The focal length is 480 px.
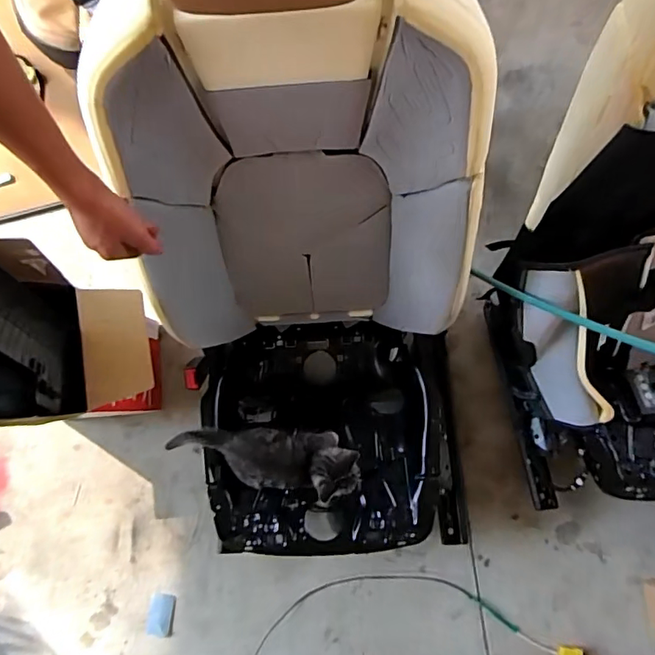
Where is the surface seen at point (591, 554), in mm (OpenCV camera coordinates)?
(578, 498, 1067)

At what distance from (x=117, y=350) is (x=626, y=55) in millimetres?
873

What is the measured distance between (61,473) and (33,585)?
239mm

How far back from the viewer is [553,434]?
1.024m

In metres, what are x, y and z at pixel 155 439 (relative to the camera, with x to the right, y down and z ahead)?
(-0.420, 0.272, 1.169)

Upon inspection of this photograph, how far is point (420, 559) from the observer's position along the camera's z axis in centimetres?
108.7

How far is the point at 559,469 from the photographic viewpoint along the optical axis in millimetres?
1011

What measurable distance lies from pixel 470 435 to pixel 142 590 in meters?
0.818

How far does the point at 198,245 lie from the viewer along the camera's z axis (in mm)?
758

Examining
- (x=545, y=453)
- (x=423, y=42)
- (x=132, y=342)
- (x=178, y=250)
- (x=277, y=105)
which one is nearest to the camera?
(x=423, y=42)

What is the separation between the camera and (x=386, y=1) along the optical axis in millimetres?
500

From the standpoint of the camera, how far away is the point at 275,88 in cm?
57.5

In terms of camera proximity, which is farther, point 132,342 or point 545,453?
point 545,453

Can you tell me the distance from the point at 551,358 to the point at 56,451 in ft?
3.611

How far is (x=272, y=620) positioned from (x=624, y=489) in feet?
2.482

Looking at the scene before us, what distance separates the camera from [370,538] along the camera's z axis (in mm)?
895

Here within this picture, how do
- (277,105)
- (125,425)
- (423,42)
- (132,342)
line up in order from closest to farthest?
(423,42) < (277,105) < (132,342) < (125,425)

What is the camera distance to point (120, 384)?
0.804 metres

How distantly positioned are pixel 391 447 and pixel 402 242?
1.416ft

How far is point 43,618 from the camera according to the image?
1029 mm

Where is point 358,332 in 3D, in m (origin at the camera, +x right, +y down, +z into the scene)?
(0.070, 0.011, 1.095)

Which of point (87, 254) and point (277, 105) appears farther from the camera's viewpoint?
point (87, 254)

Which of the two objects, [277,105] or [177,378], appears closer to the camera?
[277,105]
